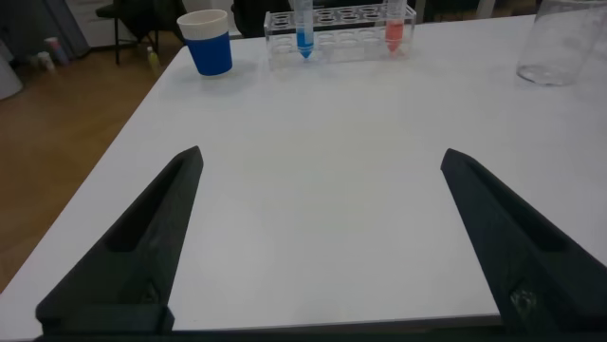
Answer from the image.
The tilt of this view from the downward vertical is 47°.
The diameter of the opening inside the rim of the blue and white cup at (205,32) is 6.7 cm.
